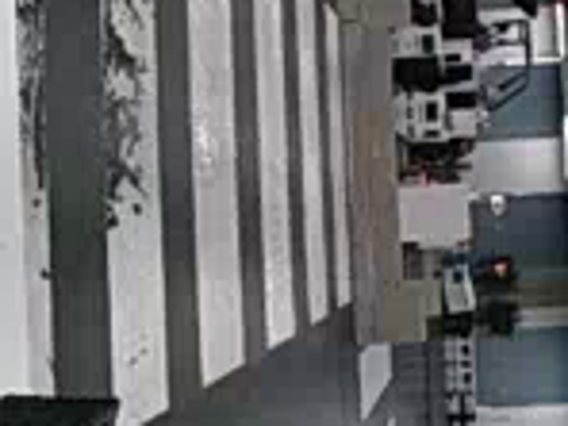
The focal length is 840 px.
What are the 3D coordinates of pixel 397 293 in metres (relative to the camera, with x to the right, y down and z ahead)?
(0.952, 0.670, 6.916)

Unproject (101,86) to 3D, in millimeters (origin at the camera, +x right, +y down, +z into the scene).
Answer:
(-532, -380, 2582)

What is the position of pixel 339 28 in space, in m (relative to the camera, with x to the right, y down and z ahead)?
(0.449, -1.459, 6.565)

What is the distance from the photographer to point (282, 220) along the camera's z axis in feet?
14.981

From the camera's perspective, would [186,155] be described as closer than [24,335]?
No

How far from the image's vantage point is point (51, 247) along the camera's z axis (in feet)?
7.452

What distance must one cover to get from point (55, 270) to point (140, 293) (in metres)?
0.530

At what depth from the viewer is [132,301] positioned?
271.6 cm

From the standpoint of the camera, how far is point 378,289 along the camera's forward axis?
695.4cm

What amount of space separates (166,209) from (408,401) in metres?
7.399

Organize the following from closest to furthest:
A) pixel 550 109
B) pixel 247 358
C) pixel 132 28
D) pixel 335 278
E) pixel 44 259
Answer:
pixel 44 259 < pixel 132 28 < pixel 247 358 < pixel 335 278 < pixel 550 109

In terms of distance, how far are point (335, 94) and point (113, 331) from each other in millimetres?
4035

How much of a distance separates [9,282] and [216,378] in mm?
2838

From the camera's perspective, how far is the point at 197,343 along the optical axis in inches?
127.84

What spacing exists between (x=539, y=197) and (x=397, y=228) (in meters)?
5.138

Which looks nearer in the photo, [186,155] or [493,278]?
[186,155]

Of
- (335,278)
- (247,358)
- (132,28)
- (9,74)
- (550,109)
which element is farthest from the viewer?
(550,109)

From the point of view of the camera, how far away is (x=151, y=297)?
2846 millimetres

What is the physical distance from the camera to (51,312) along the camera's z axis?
7.367ft

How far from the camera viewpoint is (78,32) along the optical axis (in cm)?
245.4

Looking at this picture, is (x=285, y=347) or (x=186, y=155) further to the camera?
(x=285, y=347)

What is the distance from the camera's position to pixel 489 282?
41.089 feet

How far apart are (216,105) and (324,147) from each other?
2.235 metres
